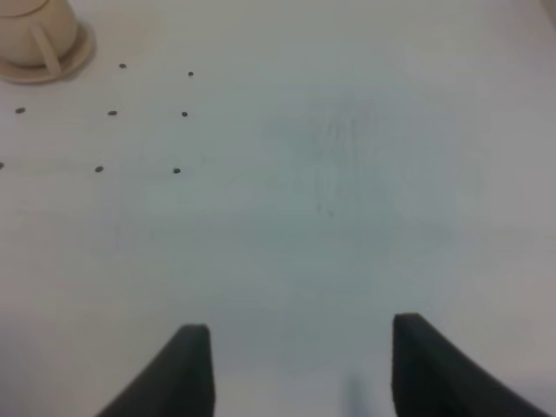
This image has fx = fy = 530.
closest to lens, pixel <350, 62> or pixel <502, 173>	Pixel <502, 173>
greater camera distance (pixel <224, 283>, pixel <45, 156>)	Pixel <45, 156>
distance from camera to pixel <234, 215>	44.7 centimeters
